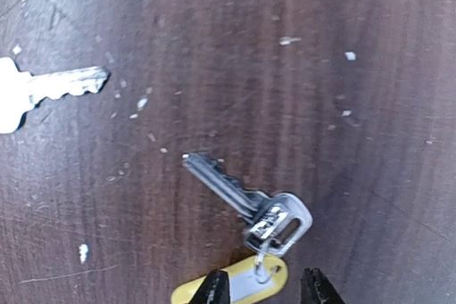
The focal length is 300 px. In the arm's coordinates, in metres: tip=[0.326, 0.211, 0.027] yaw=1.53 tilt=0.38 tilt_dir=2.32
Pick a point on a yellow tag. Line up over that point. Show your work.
Yellow tag: pixel (250, 288)
Spot straight below the gripper: (253, 257)
Error right in the image ~ -0.002 m
Error up in the image ~ -0.016 m
Image right, in the arm's axes = (cos(yaw), sin(yaw)) = (cos(1.53), sin(1.53)) = (0.041, 0.999)
Image up, in the arm's axes = (-sin(yaw), cos(yaw)) = (-0.999, 0.041)
Move = error right * image right + error up * image up = -0.002 * (0.041, 0.999) + (-0.016) * (-0.999, 0.041) = (0.016, -0.003) m
Target = tip + move = (0.326, 0.211) + (0.016, -0.003) = (0.342, 0.208) m
Distance to move = sqrt(0.016**2 + (-0.003)**2) = 0.016 m
Lined up before the move (within 0.02 m)? 0.016 < 0.02, so yes
